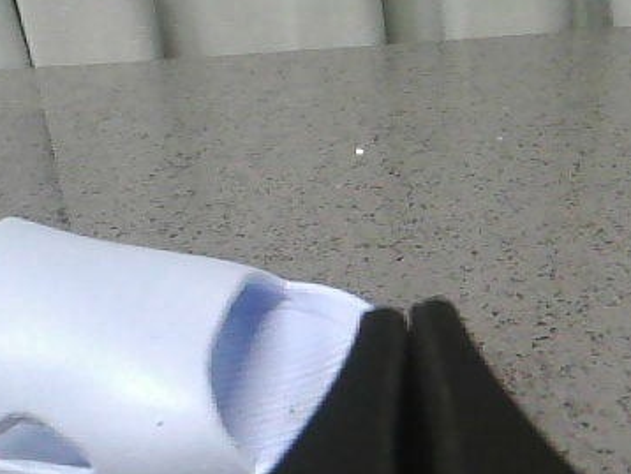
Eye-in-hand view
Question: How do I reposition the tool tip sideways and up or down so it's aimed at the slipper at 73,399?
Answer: 0.080 m to the left; 0.060 m down.

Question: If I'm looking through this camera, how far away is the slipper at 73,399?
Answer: 0.206 m.

